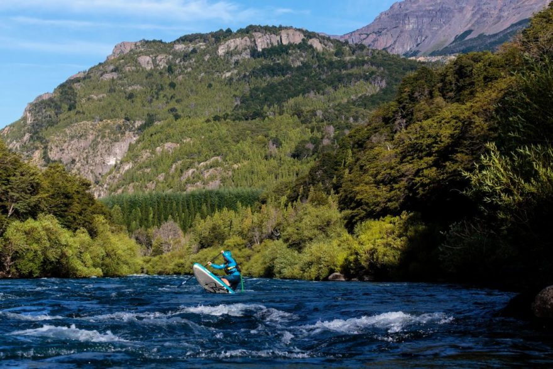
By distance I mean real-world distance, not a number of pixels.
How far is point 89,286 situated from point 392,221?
1383 inches

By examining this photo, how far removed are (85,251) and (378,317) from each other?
57.7m

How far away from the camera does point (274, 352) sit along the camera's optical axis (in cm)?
1702

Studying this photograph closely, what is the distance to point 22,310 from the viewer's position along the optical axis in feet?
87.7

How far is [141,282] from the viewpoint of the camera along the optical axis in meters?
62.1

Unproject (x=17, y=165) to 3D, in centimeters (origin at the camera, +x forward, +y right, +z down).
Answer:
(7500, -3440, -250)

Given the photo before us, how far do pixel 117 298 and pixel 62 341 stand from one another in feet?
56.5

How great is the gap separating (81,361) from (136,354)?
64.9 inches

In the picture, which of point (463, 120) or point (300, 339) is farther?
point (463, 120)

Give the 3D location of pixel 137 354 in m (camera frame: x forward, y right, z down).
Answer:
(16.38, -4.01, 4.93)

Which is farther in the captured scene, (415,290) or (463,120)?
(463,120)

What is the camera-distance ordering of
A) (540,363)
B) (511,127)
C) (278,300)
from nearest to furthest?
1. (540,363)
2. (511,127)
3. (278,300)

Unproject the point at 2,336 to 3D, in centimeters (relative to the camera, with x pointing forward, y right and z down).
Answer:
(1853, -899, 499)

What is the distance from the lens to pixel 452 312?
2500 centimetres

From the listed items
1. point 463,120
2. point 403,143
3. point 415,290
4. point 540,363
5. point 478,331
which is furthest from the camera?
point 403,143

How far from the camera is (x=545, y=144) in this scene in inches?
897

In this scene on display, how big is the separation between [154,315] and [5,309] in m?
7.60

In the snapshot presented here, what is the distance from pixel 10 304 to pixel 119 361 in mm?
17079

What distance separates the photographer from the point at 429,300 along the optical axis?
30.9 meters

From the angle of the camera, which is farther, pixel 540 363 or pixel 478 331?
pixel 478 331

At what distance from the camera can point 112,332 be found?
65.7ft

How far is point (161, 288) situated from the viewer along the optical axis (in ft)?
161

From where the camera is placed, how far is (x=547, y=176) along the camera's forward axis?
20938 millimetres
